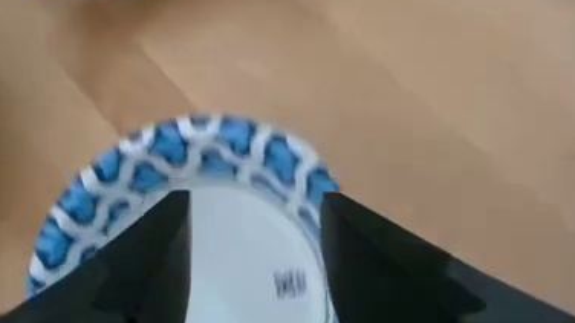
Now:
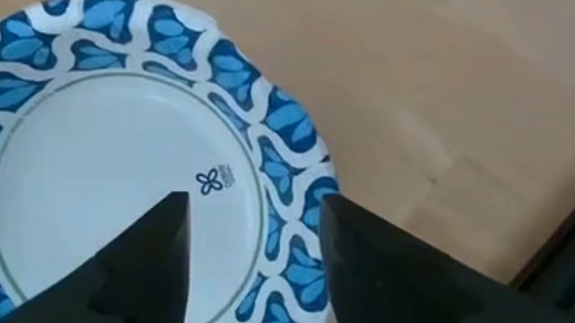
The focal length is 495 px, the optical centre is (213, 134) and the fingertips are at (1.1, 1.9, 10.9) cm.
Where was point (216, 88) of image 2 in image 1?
[306, 203]
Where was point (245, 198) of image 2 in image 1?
[314, 303]
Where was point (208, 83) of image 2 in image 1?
[301, 198]
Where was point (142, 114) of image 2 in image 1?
[243, 216]
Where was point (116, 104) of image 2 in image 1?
[224, 206]
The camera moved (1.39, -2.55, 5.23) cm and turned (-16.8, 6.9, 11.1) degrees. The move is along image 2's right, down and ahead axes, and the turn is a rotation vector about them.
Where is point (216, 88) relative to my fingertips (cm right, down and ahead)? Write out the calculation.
Same point in image 1: (306, 203)
Lens distortion: small
Corrected for the turn = (306, 203) rotated by (16.8, -6.9, -11.1) degrees = (243, 44)
Shift in y = 44 - 88 = -44 px
Pixels from centre = 44 - 134 = -90 px
Depth = (focal length * move down - pixels from centre * move ahead) / shift = (495 * (-2.55) - (-90) * 5.23) / (-44) = (-1262.25 - (-470.7)) / (-44) = -791.55 / (-44) = 18.0 cm
Right of the camera = (x - centre x) * depth / focal length = (216 - 213) * 18.0 / 495 = 0.1 cm
Down from the camera = (y - centre y) * depth / focal length = (88 - 134) * 18.0 / 495 = -1.7 cm
From the fingertips = (right, down, depth) - fingertips = (0.1, -1.7, 18.0) - (1.1, 1.9, 10.9) = (-1.0, -3.6, 7.1) cm
Between the fingers? no
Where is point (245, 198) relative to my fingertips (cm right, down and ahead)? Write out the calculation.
Same point in image 1: (314, 303)
Lens distortion: small
Corrected for the turn = (314, 303) rotated by (16.8, -6.9, -11.1) degrees = (265, 136)
Shift in y = 136 - 198 = -62 px
Pixels from centre = 136 - 134 = 2 px
Depth = (focal length * move down - pixels from centre * move ahead) / shift = (495 * (-2.55) - 2 * 5.23) / (-62) = (-1262.25 - 10.46) / (-62) = -1272.71 / (-62) = 20.5 cm
Right of the camera = (x - centre x) * depth / focal length = (245 - 213) * 20.5 / 495 = 1.3 cm
Down from the camera = (y - centre y) * depth / focal length = (198 - 134) * 20.5 / 495 = 2.7 cm
From the fingertips = (right, down, depth) - fingertips = (1.3, 2.7, 20.5) - (1.1, 1.9, 10.9) = (0.2, 0.8, 9.6) cm
Between the fingers? no
